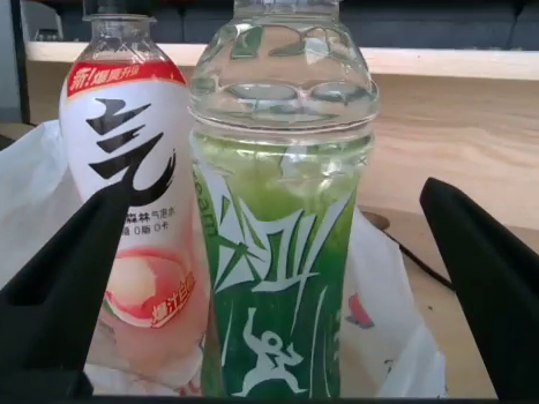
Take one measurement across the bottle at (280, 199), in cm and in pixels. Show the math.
Real span ≈ 5.4 cm
Endpoints: (197, 199), (354, 199)
Span in the image = 354 − 197 = 157 px
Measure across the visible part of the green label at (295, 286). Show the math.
Real span ≈ 5.1 cm
Endpoints: (213, 281), (342, 289)
Span in the image = √((342 − 213)² + (289 − 281)²) = 129 px
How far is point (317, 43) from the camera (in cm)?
10.9
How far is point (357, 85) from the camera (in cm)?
11.0
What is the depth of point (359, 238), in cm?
22.3
